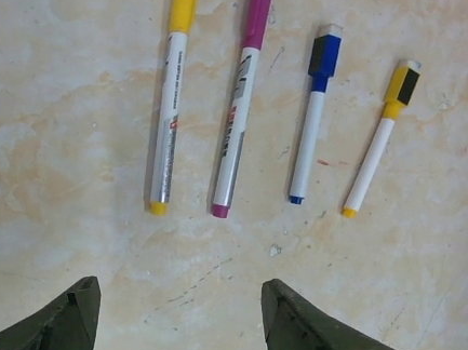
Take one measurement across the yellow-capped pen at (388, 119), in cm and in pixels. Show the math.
Physical span ≈ 11.0 cm
Edges: (353, 216), (411, 61)
Apparent span = √((411 - 353)² + (216 - 61)²) = 165 px
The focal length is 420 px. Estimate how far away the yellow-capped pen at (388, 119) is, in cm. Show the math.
Distance from the camera = focal length × physical span / apparent span = 420 × 11.0 / 165 = 28.0 cm
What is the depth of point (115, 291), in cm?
25.0
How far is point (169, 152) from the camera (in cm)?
23.6
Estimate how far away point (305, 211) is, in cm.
28.5
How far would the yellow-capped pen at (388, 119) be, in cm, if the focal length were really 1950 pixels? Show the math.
Distance from the camera = focal length × physical span / apparent span = 1950 × 11.0 / 165 = 130.0 cm
